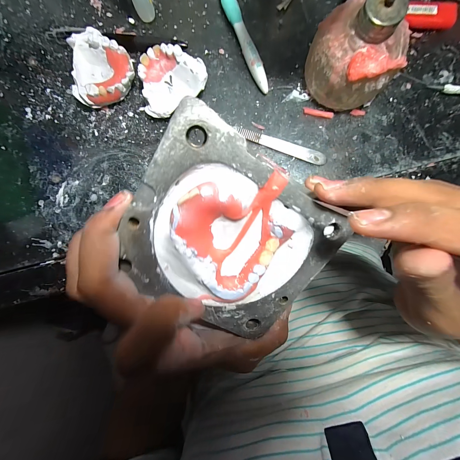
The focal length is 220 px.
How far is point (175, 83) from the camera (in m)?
0.199
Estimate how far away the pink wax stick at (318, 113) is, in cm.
21.9
